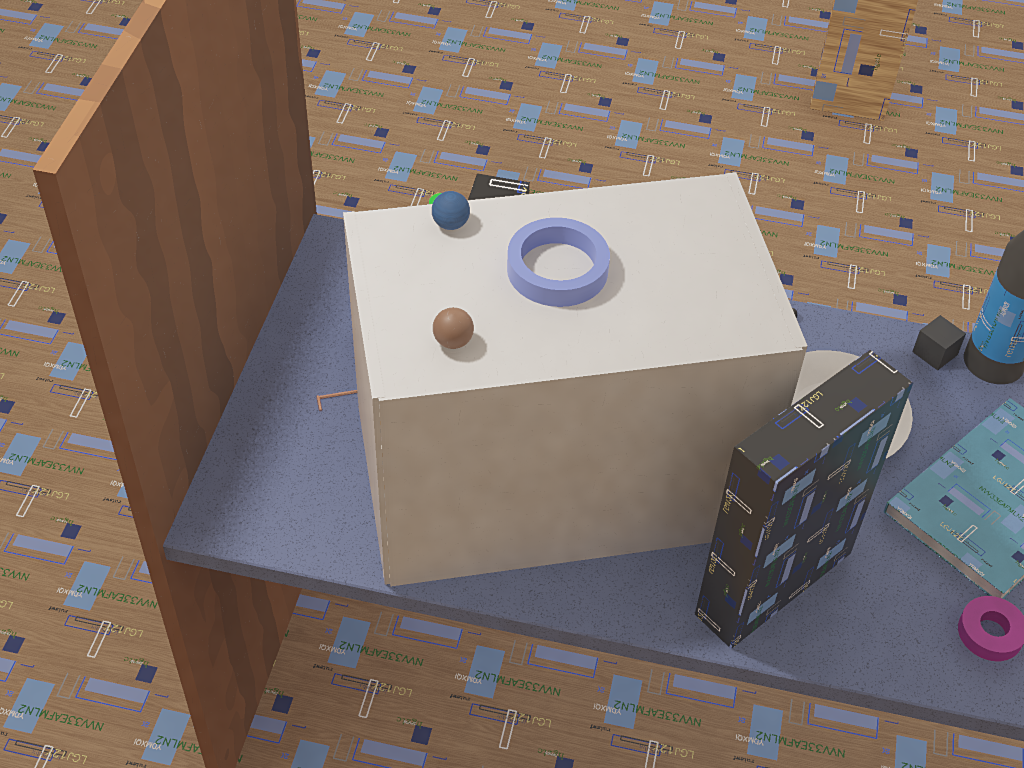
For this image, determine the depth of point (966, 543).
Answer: Point (966, 543) appears at a camera distance of 166 cm.
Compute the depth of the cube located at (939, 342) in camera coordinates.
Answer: The cube located at (939, 342) is at a depth of 183 cm.
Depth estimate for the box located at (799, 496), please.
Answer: In this image, the depth of the box located at (799, 496) is roughly 142 cm.
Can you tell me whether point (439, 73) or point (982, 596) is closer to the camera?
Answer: Out of point (439, 73) and point (982, 596), closest to the camera is point (982, 596).
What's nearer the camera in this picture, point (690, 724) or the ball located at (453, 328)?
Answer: Between point (690, 724) and the ball located at (453, 328), the lens is nearest to the ball located at (453, 328).
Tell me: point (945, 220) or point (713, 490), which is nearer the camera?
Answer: When point (945, 220) and point (713, 490) are compared by distance to the camera, the closer is point (713, 490).
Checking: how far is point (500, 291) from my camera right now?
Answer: From the viewpoint of this photo, point (500, 291) is 148 cm away.
